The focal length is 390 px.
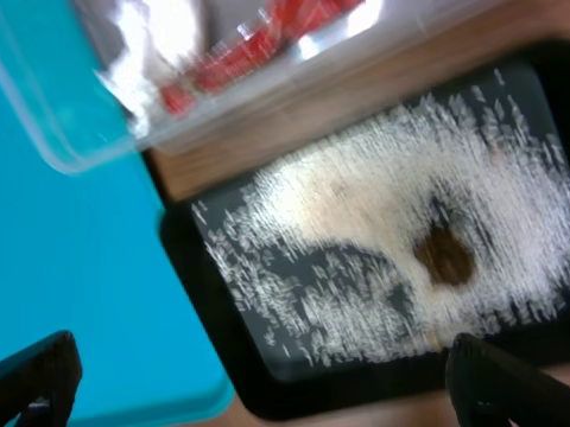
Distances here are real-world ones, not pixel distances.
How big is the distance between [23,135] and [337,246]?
0.285 meters

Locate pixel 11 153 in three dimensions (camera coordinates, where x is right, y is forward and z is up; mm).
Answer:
(-245, 327, 54)

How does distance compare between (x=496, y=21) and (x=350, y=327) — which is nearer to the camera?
(x=496, y=21)

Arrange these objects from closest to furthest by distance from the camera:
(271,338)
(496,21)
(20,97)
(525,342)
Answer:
1. (20,97)
2. (496,21)
3. (525,342)
4. (271,338)

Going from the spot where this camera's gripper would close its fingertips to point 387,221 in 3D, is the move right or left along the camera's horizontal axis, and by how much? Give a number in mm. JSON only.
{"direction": "right", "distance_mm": 77}

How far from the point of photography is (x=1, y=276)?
1.191ft

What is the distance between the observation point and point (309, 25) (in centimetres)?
23.1

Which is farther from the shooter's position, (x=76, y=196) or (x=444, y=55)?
(x=76, y=196)

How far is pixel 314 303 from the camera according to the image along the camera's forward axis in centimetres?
30.1

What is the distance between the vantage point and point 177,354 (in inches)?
13.43

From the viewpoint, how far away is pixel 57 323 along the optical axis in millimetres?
361

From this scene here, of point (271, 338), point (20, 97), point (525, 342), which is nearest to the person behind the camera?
point (20, 97)

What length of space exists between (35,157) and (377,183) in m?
0.289

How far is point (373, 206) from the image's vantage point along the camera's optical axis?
0.273 meters

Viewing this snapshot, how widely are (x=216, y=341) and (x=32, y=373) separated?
0.228 meters

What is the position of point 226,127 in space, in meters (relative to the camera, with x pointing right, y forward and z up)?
(-0.044, 0.282, 0.064)

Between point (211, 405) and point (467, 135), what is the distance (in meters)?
0.299

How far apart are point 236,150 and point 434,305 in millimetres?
182

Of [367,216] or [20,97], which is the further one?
[367,216]

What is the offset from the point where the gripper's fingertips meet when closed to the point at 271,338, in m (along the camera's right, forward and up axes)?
(-0.006, 0.222, -0.069)

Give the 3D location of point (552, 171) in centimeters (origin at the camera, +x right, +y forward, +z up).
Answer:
(16.6, 24.8, 2.6)

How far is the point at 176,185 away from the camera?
0.993 ft

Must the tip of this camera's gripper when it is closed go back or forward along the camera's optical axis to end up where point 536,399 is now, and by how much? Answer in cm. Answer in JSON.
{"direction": "back", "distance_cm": 2.7}

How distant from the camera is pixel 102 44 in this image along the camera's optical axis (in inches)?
10.91

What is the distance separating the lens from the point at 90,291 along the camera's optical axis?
34.3cm

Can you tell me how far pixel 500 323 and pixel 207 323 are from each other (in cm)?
21.0

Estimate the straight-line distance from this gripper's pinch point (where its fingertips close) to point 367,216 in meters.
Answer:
0.194
